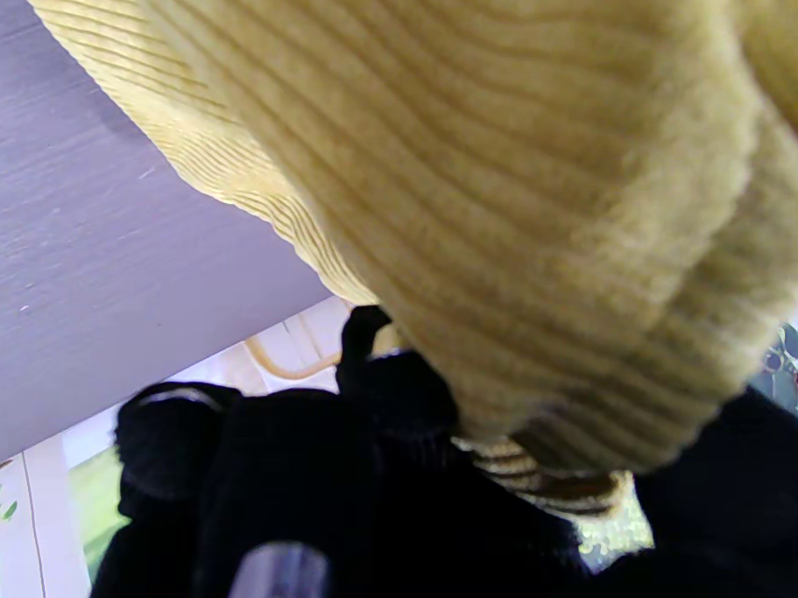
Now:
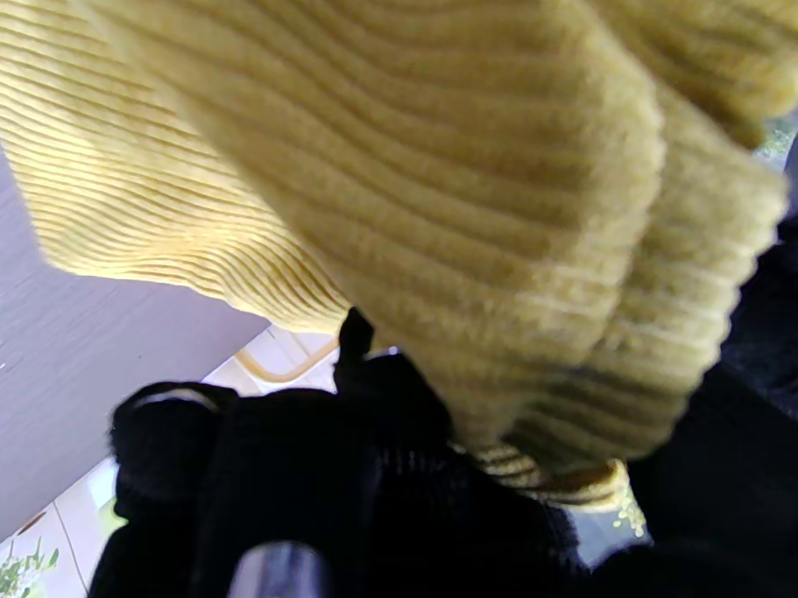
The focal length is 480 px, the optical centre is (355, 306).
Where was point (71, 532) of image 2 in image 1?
[34, 487]
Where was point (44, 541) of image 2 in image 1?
[3, 491]
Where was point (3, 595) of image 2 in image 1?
out of view
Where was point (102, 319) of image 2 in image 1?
[137, 280]
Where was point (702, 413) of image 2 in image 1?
on the gripper
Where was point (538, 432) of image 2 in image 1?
on the gripper
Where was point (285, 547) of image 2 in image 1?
on the gripper
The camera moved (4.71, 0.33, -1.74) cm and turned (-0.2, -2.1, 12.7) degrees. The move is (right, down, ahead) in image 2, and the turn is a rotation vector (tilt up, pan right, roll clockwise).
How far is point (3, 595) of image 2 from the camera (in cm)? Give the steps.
Match in image 1: out of view, so can't triangulate
Depth ~ 49.0 cm
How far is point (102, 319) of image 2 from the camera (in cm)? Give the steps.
Match in image 1: (137, 280)
Lens distortion: small
With the camera's turn undone = (137, 280) rotated by (0.2, 2.1, -12.7) degrees = (157, 325)
Shift in x = 157 - 102 = 55 px
Pixels from centre = 157 - 355 = -198 px
Depth = (focal length * move right - pixels from centre * move ahead) / shift = (480 * 4.71 - (-198) * (-1.74)) / 55 = (2260.8 - 344.52) / 55 = 1916.28 / 55 = 34.8 cm
